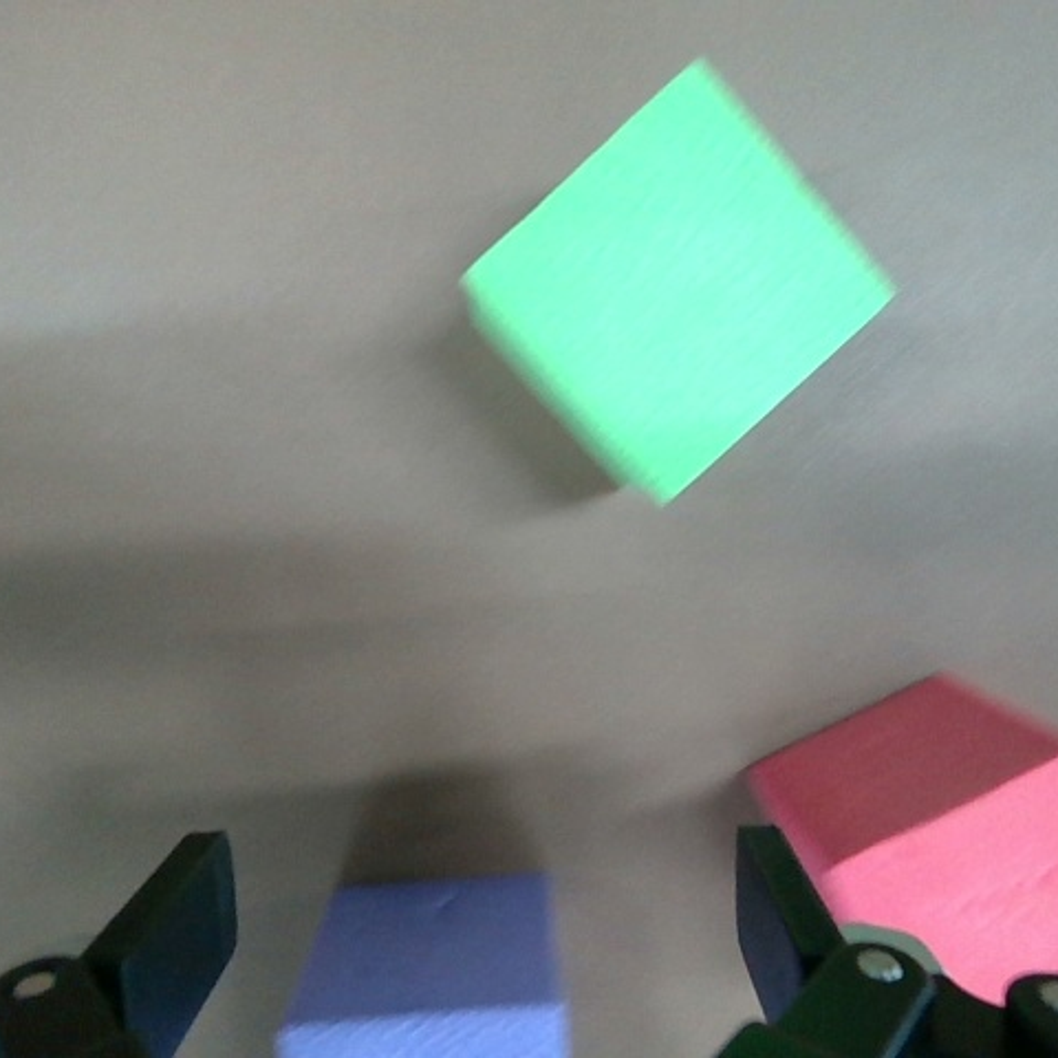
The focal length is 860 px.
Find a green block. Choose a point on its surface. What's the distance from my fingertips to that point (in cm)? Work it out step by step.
Where the fingertips would meet: at (486, 843), depth ≈ 16.4 cm
Green block: at (679, 278), depth ≈ 16.4 cm
Forward = object depth − fingertip depth = 16.4 − 16.4 = 0.0 cm
Right of the fingertips ≈ 3.7 cm
Down from the fingertips ≈ -10.9 cm
Total distance = √(forward² + right² + down²) = √(0.0² + 3.7² + (-10.9)²) = 11.5 cm
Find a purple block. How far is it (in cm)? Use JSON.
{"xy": [426, 964], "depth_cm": 19.8}
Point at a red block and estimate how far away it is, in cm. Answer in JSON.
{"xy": [968, 847], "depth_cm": 18.2}
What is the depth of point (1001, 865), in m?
0.18
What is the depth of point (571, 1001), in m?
0.24
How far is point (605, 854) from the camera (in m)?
0.24
